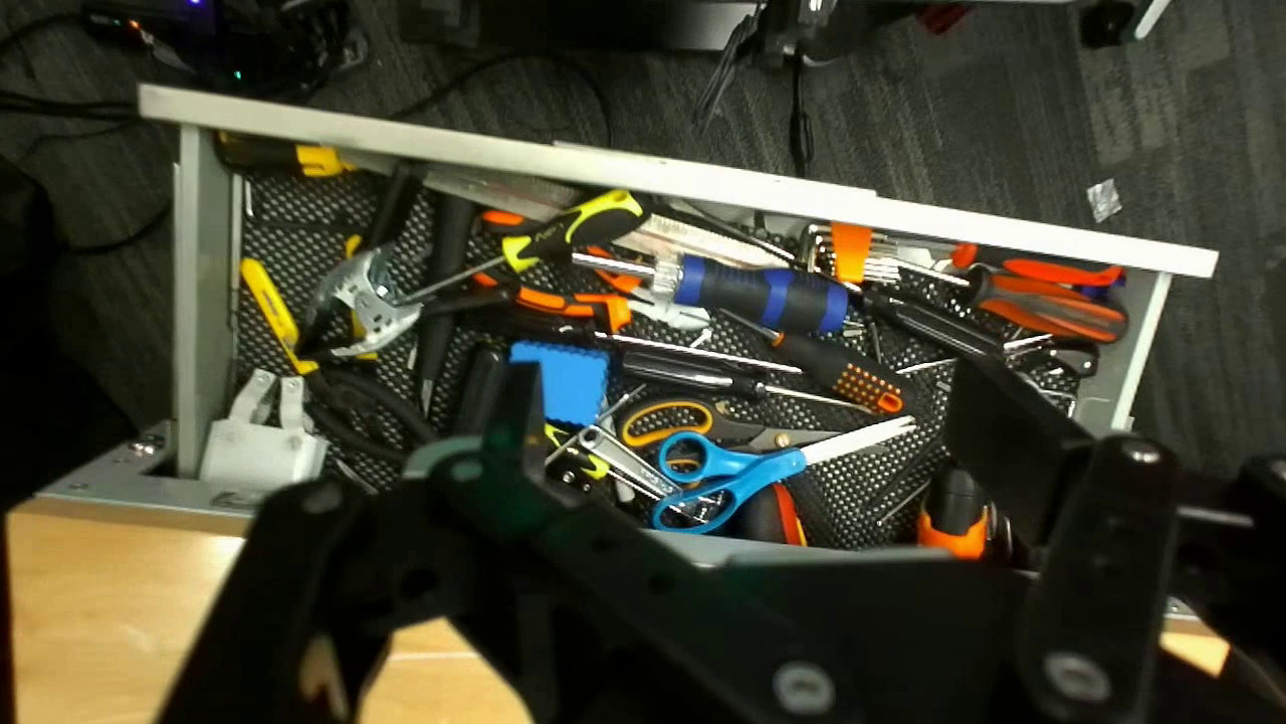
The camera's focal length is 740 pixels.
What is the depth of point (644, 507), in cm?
56.1
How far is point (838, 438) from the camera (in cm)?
56.6
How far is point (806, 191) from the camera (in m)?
0.491
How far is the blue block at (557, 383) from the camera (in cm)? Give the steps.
Actual size: about 5.2 cm
Edges: (552, 418), (563, 347)
Size in the image = sqrt((563 - 552)^2 + (418 - 347)^2) = 72 px
Depth = focal length * actual size / size in the image = 740 * 5.2 / 72 = 53.4 cm
